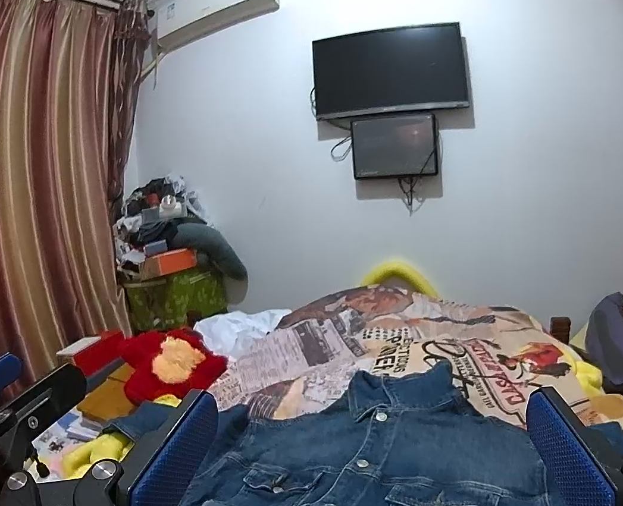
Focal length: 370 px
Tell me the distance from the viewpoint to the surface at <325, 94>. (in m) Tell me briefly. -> About 1.70 meters.
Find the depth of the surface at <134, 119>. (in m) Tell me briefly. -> That's 2.29 meters.
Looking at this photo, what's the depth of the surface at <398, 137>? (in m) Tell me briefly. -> Somewhere near 1.59 meters.
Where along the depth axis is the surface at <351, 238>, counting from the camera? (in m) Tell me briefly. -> 1.85 meters.
